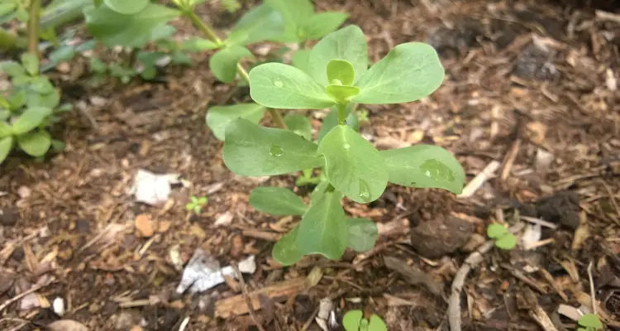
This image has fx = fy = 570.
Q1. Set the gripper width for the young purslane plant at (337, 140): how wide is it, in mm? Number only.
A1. 59

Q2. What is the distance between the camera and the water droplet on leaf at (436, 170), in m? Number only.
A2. 0.15

